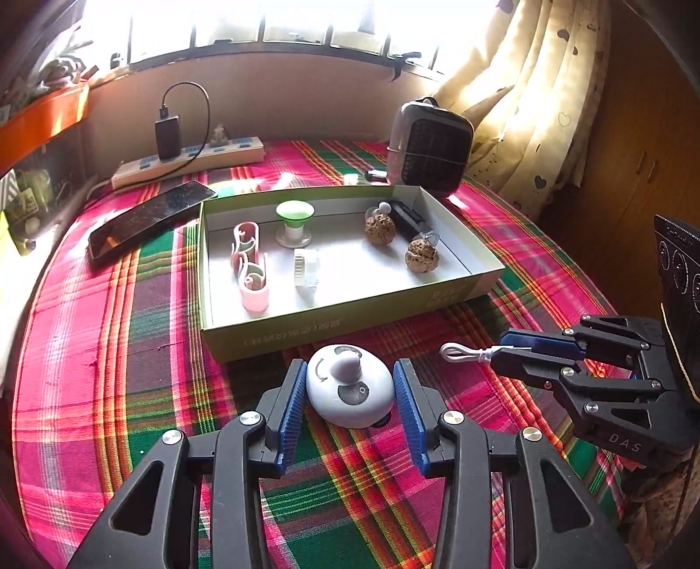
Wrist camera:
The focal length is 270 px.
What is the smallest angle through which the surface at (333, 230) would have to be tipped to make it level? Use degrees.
2
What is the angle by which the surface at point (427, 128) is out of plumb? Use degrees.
6
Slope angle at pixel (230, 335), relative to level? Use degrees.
88
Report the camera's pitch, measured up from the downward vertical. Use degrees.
46
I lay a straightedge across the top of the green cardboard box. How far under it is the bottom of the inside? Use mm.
35
